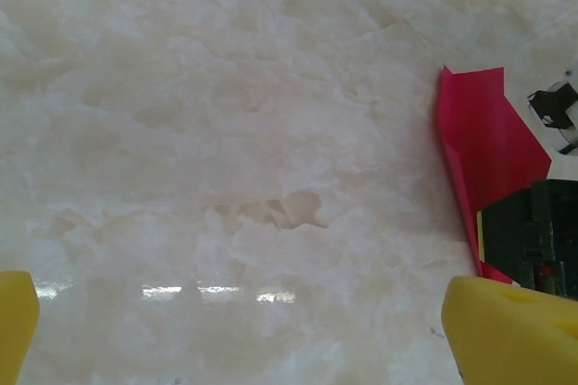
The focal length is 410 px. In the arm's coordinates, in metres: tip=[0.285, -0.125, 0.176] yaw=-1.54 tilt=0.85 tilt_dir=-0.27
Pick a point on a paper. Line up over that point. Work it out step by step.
Paper: pixel (496, 157)
Going straight down, the gripper lands at: (149, 291)
Offset right in the image ≈ 0.252 m
Offset up in the image ≈ 0.100 m
Image right, in the arm's axes = (cos(yaw), sin(yaw)) = (cos(-1.54), sin(-1.54)) = (0.031, -1.000)
Image up, in the arm's axes = (-sin(yaw), cos(yaw)) = (1.000, 0.031)
Move = offset right × image right + offset up × image up = 0.252 × (0.031, -1.000) + 0.100 × (1.000, 0.031) = (0.108, -0.249) m
New position = tip + move = (0.285, -0.125) + (0.108, -0.249) = (0.393, -0.374) m
Distance to move = √(0.108² + (-0.249)²) = 0.271 m
Lined up already (within 0.02 m)? 0.271 ≥ 0.02, so no
